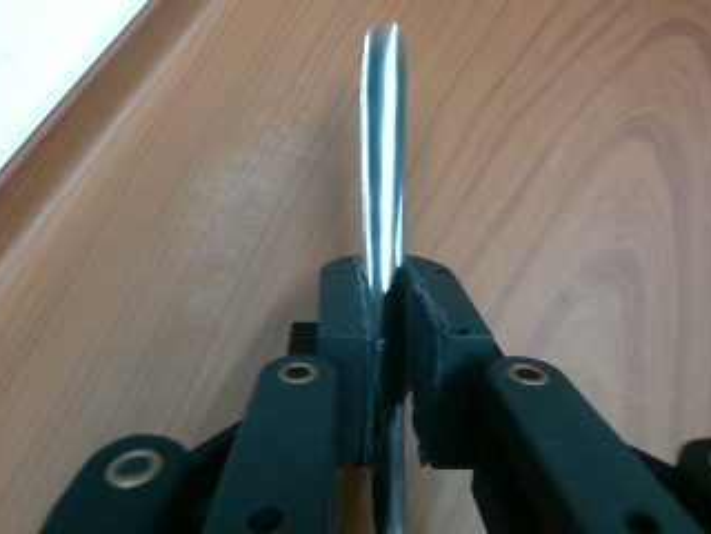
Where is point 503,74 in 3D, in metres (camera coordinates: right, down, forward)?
(0.044, -0.058, 0.146)

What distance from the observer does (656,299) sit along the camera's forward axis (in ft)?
0.404

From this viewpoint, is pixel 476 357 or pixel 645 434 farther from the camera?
pixel 645 434

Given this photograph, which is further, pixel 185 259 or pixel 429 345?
pixel 185 259

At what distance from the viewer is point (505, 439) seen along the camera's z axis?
61 millimetres

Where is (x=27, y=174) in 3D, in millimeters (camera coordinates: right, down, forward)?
(-82, -23, 116)

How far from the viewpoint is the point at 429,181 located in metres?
0.130

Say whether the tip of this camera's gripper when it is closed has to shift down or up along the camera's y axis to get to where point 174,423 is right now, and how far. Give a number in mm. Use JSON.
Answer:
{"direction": "down", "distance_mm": 28}

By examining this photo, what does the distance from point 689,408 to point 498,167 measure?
2.91 inches

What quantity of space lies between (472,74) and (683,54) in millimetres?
70

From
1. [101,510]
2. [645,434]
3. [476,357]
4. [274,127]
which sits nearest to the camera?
[101,510]

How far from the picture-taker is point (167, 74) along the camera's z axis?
137 mm

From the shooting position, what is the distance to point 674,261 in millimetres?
127

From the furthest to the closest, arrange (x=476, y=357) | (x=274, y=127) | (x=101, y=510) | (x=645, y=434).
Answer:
(x=274, y=127) > (x=645, y=434) > (x=476, y=357) > (x=101, y=510)

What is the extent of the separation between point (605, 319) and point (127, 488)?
0.111 m

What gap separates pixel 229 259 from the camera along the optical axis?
11.8cm

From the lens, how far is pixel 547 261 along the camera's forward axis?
12.4 cm

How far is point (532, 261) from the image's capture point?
4.88 inches

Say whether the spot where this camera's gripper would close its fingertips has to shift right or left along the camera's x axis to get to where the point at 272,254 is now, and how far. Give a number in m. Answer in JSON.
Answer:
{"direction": "left", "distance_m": 0.027}

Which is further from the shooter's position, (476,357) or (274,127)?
(274,127)

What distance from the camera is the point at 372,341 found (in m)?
0.081

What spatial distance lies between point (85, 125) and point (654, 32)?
0.576 feet

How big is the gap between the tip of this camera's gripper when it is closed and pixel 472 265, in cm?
2.6

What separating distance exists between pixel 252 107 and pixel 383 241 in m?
0.069

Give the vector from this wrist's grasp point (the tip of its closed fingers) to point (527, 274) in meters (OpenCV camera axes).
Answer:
(0.037, -0.005, 0.010)

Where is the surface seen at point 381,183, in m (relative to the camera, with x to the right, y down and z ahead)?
(0.005, -0.016, 0.090)

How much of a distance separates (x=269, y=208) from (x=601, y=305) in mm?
87
